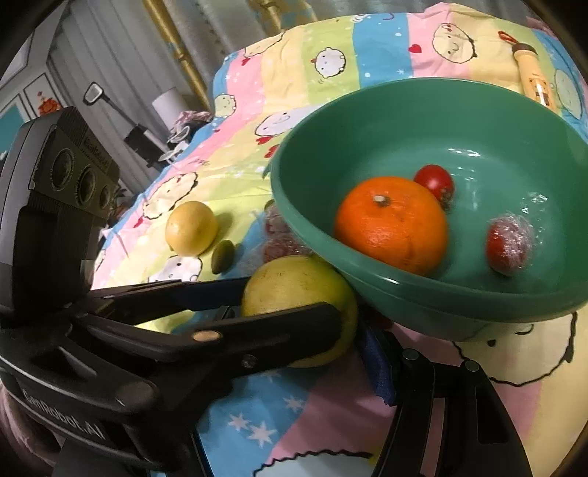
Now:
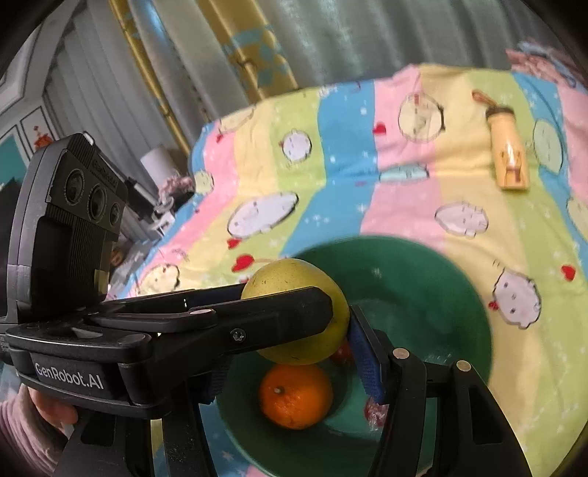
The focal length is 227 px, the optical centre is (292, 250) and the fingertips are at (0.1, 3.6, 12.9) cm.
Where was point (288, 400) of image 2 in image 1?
[400, 211]
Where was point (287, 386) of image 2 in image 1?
[394, 194]
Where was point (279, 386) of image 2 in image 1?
[380, 194]
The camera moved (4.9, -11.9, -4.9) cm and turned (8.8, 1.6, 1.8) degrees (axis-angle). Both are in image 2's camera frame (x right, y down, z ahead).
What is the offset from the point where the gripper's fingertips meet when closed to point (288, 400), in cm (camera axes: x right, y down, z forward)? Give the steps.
Match in image 1: (400, 211)
Lens distortion: too large to triangulate
Depth by eye ≈ 14.5 cm
Right of the camera ≈ -0.3 cm
Down from the camera ≈ 11.3 cm
Offset = (right, down, depth) − fingertips = (-0.3, 11.3, 14.5) − (0.1, 3.6, 12.9) = (-0.4, 7.7, 1.6) cm
If I closed now, would that point be between the fingertips? no
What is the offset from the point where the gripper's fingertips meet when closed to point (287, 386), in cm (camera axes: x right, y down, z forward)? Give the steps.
Match in image 1: (394, 194)
Lens distortion: too large to triangulate
Depth by eye ≈ 15.3 cm
Right of the camera ≈ -0.3 cm
Down from the camera ≈ 10.6 cm
Offset = (right, down, depth) − fingertips = (-0.3, 10.6, 15.3) − (0.1, 3.6, 12.9) = (-0.4, 7.0, 2.4) cm
If I closed now, would that point be between the fingertips? no
